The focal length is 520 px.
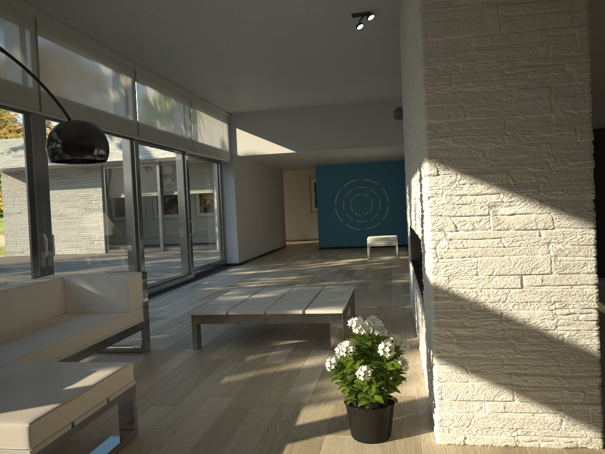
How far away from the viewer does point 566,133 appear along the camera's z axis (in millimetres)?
2238

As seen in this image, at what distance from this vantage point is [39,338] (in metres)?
3.22

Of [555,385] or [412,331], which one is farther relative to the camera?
[412,331]

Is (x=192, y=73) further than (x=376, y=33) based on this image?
Yes

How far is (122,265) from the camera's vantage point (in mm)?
6307

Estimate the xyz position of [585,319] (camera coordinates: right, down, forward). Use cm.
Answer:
(121, 43, 225)

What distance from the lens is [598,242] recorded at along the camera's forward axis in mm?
6888

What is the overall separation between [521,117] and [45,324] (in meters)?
3.27

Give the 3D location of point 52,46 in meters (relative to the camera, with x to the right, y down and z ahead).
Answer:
(-2.41, -1.67, 5.05)

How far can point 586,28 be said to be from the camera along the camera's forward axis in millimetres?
2212

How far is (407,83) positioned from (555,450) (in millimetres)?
2817

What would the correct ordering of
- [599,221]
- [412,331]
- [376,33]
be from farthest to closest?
1. [599,221]
2. [376,33]
3. [412,331]

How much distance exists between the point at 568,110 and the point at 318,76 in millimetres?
5905

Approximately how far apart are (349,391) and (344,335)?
2015mm

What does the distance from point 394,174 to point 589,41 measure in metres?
11.2

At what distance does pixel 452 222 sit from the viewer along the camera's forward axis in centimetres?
233

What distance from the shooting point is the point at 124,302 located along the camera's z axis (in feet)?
12.9

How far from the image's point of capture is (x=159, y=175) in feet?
25.0

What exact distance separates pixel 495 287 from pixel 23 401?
2.03 metres

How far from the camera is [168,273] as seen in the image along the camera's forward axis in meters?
7.76

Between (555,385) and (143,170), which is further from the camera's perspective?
(143,170)

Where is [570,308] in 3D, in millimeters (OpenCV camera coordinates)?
(1158, 383, 2264)

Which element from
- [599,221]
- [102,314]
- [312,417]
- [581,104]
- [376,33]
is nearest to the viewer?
[581,104]
